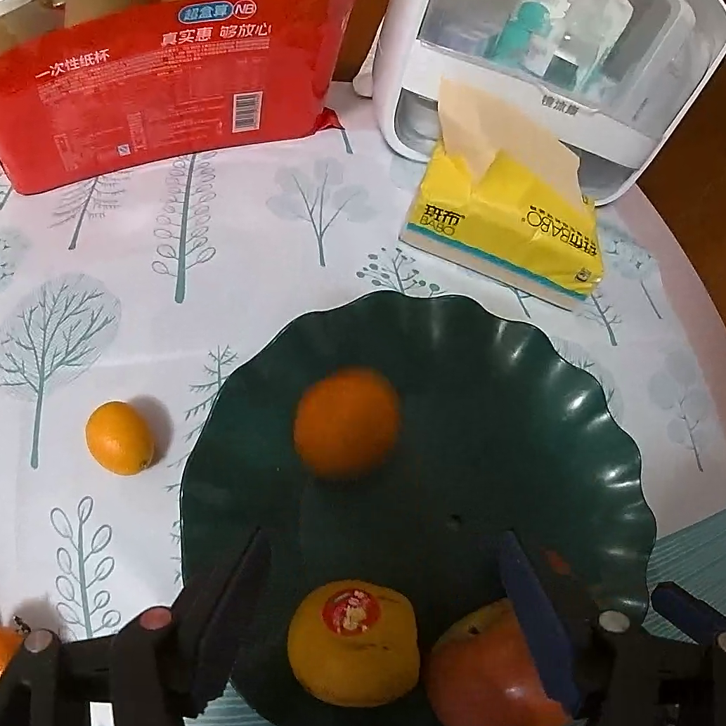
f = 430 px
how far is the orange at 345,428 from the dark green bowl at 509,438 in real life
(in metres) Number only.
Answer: 0.104
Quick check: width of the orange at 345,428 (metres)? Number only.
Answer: 0.043
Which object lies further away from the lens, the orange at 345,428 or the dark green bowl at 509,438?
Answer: dark green bowl
